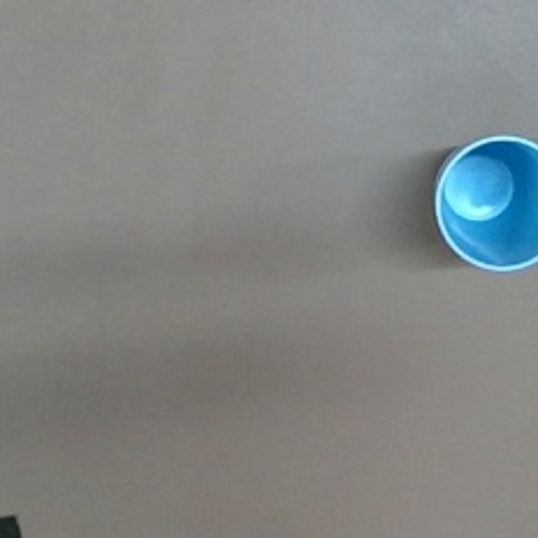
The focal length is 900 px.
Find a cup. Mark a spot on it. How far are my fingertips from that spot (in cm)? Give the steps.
Where the fingertips would meet: pixel (290, 527), depth ≈ 16.4 cm
Cup: pixel (499, 186), depth ≈ 62.6 cm
Forward = object depth - fingertip depth = 62.6 - 16.4 = 46.2 cm
Right of the fingertips ≈ 11.6 cm
Down from the fingertips ≈ -7.0 cm
Distance = √(forward² + right² + down²) = √(46.2² + 11.6² + (-7.0)²) = 48.1 cm
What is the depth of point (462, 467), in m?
0.65
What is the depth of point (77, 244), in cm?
63.9
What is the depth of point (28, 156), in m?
0.63
